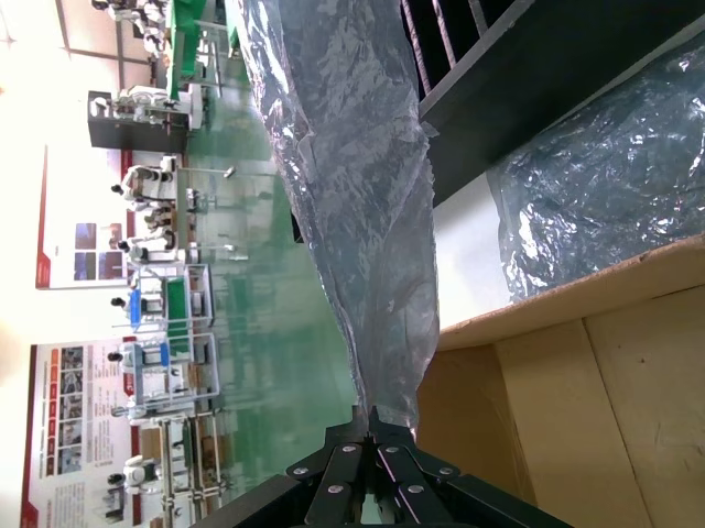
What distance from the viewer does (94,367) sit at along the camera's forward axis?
6304 mm

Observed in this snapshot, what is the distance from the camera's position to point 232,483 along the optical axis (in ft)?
17.468

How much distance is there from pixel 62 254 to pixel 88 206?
2.722ft

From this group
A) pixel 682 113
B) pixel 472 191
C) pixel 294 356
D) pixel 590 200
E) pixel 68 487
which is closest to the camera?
pixel 682 113

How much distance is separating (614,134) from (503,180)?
127mm

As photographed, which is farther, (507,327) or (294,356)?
(294,356)

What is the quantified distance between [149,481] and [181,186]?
4042 mm

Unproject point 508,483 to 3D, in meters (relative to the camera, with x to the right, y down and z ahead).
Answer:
(0.174, 0.243, 0.469)

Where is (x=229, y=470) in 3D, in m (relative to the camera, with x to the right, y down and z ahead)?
(-1.536, 2.673, 5.502)

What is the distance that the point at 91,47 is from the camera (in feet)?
21.473

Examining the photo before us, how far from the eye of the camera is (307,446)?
3.220 metres

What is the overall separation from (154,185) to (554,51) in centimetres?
479.8

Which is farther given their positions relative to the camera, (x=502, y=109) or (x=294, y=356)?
(x=294, y=356)

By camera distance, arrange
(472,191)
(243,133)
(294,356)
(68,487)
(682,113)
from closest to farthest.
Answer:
1. (682,113)
2. (472,191)
3. (294,356)
4. (243,133)
5. (68,487)

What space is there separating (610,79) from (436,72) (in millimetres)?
169

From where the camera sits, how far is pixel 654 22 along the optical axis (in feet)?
1.000

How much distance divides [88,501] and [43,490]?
601 millimetres

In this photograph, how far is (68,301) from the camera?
638.9cm

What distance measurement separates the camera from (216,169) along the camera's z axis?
5.775 metres

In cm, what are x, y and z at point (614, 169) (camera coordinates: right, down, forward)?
(23.6, -8.2, 38.2)

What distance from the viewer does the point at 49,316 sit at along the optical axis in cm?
629.3

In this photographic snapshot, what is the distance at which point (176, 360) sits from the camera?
19.640 feet
